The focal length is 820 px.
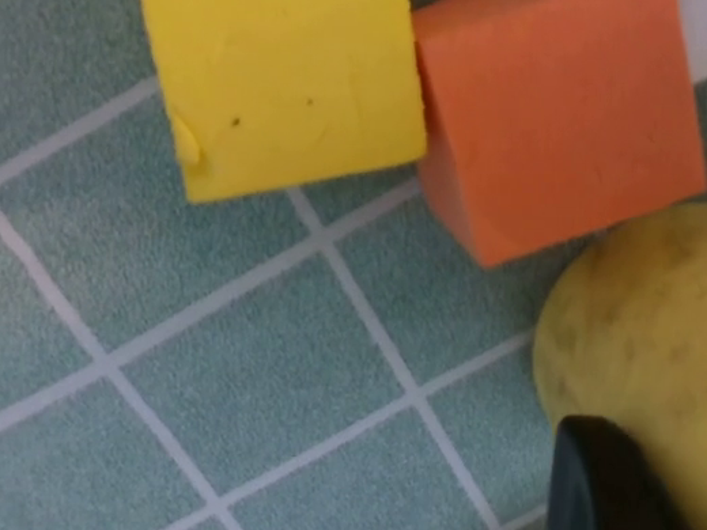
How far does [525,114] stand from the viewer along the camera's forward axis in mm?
120

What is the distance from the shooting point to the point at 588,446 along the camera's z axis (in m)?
0.104

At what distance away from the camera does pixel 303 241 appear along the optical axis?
160 mm

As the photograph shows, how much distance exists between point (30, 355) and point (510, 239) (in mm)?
95

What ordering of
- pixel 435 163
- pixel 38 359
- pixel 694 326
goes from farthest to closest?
1. pixel 38 359
2. pixel 435 163
3. pixel 694 326

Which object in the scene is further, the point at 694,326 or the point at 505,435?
the point at 505,435

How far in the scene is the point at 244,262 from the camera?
160 millimetres

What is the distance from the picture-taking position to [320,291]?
0.537ft

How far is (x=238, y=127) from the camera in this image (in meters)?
0.116

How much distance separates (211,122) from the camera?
11.6 centimetres

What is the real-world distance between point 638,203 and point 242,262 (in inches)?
2.87

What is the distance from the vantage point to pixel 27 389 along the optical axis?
161 mm

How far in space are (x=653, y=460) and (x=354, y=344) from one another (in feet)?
0.232

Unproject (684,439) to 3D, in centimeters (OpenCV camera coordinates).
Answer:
(4.3, 2.3, 10.9)

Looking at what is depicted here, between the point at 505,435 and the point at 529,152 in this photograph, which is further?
the point at 505,435

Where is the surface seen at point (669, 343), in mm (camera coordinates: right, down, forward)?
(43, 11, 116)

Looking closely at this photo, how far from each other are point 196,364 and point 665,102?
0.098 meters

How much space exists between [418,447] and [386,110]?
8.6 centimetres

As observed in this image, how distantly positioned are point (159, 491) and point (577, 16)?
121 mm

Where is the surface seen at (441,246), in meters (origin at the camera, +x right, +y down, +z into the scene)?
(0.017, -0.004, 0.165)

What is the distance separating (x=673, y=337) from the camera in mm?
116

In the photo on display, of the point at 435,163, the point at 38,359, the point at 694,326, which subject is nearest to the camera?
the point at 694,326

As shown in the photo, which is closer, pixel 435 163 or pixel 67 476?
pixel 435 163
